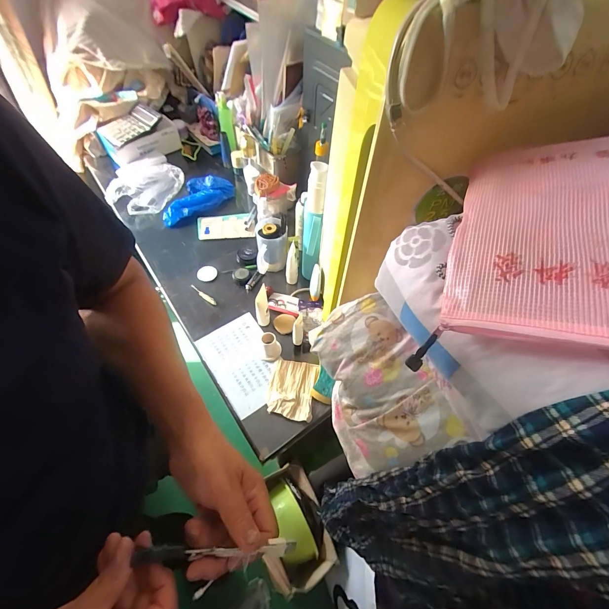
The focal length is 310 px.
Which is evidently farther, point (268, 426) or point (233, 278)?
point (233, 278)

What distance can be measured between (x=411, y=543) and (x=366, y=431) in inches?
4.64

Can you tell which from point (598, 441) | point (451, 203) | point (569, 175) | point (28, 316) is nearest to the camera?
point (598, 441)

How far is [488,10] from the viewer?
23.5 cm

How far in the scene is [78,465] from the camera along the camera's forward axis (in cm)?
27.5

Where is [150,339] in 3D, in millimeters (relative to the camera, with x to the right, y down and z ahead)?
(-182, 42, 371)

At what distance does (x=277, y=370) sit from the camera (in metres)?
0.672

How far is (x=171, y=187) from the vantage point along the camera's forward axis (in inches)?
40.19

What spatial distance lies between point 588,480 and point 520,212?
0.626 feet

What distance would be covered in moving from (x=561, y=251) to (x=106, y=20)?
147.5 centimetres

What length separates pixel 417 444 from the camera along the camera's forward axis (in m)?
0.362

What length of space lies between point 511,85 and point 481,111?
26mm

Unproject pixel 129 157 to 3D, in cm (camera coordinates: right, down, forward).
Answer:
(-61.4, -51.5, 110.3)

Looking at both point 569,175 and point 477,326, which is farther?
point 569,175

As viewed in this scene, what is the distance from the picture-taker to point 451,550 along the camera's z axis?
28.5 centimetres

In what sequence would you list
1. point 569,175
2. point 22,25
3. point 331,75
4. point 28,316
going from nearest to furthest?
point 28,316, point 569,175, point 331,75, point 22,25

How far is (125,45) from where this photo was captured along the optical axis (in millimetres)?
1061

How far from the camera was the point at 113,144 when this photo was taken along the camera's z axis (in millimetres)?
1060

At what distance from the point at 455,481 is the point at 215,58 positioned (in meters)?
1.385

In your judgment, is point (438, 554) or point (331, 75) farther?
point (331, 75)

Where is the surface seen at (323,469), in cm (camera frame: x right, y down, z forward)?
(6.7, 57.8, 110.5)

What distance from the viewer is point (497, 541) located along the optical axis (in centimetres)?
23.0

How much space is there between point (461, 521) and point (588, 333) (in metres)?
0.186
